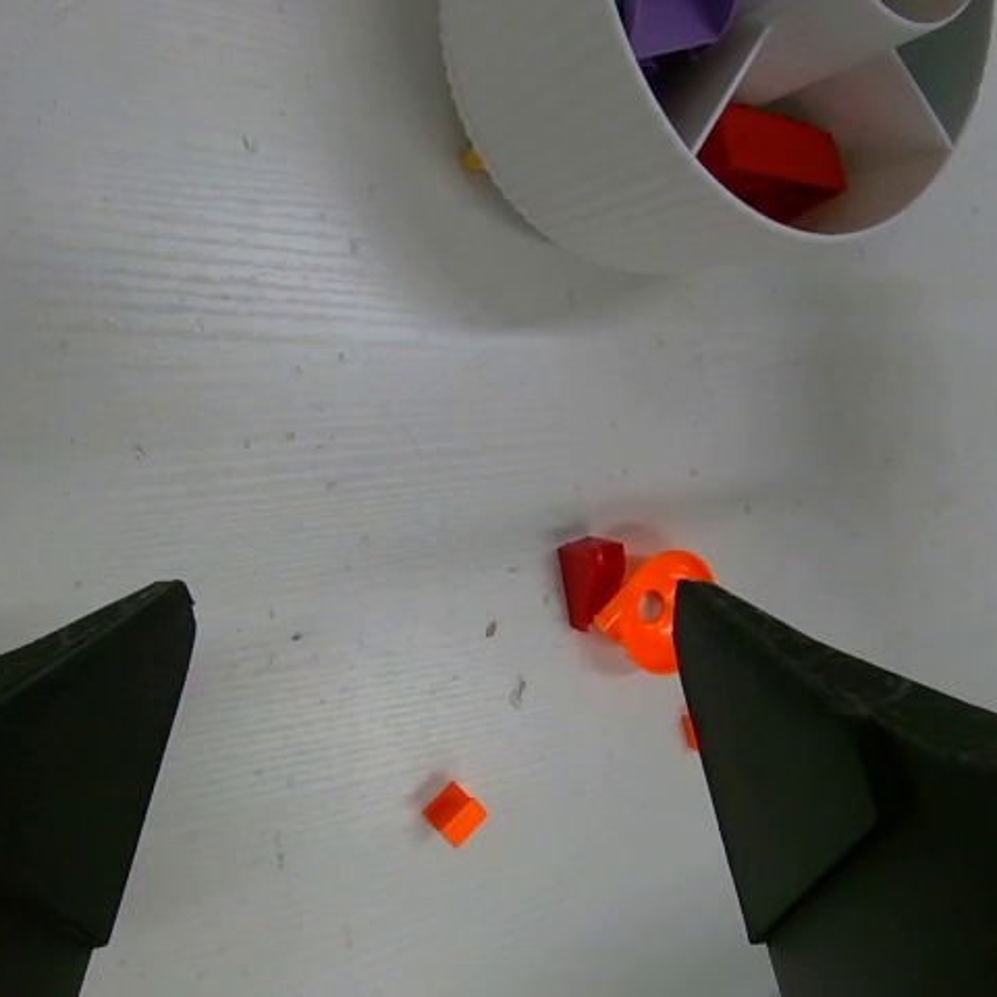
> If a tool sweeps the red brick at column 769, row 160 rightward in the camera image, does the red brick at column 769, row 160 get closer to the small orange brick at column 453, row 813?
no
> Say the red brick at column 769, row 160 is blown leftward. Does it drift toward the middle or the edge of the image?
the middle
